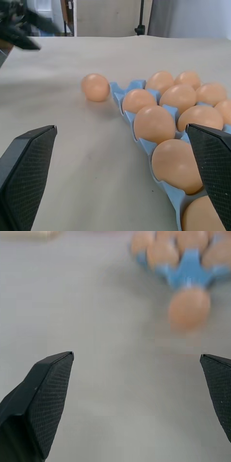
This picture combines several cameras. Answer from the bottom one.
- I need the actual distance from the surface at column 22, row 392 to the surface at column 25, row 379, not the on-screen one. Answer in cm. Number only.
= 0.6
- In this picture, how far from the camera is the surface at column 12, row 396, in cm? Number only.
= 6.3
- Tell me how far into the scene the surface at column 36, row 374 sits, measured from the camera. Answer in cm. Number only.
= 7.1
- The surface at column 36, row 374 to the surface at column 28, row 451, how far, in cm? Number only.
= 2.6
